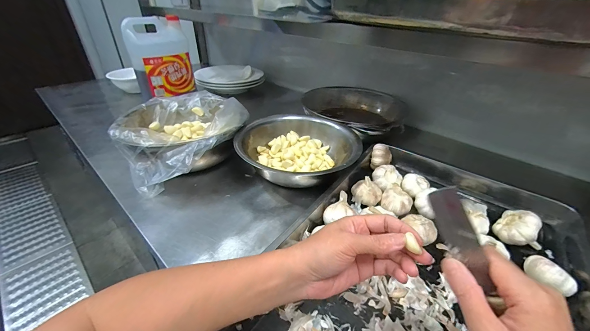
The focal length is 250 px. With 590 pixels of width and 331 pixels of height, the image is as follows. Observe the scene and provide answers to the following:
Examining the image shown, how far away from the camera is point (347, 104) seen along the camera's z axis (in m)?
0.872

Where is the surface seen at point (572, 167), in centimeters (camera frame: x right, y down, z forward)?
(96.0, 0.5, 86.8)

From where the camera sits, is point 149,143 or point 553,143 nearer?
point 149,143

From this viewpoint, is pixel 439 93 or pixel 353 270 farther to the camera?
pixel 439 93

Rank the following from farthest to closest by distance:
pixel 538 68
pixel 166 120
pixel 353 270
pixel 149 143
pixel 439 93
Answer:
pixel 439 93, pixel 538 68, pixel 166 120, pixel 149 143, pixel 353 270

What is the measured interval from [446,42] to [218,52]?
1.177 m

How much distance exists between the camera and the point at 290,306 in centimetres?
33.2

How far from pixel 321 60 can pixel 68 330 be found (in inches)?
54.48

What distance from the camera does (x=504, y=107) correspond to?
102.0cm

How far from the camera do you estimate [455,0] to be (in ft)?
1.289

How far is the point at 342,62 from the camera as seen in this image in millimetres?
1326

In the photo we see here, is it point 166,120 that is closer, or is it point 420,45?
point 166,120

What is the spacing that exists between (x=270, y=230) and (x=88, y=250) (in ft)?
5.235

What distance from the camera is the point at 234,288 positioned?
249 mm

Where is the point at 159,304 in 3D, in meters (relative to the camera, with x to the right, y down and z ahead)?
(-0.129, 0.132, 0.238)

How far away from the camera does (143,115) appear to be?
2.185 feet

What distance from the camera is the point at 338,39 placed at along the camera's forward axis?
127.2cm

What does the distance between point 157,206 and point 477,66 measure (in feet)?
4.137

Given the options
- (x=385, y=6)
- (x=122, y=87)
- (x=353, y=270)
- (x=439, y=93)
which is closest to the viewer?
(x=353, y=270)

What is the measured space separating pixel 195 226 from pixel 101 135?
505mm

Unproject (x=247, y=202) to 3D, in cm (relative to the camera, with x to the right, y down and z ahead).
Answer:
(-9.8, 7.7, 51.8)

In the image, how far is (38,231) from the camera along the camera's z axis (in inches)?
63.23

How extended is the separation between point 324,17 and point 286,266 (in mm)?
555
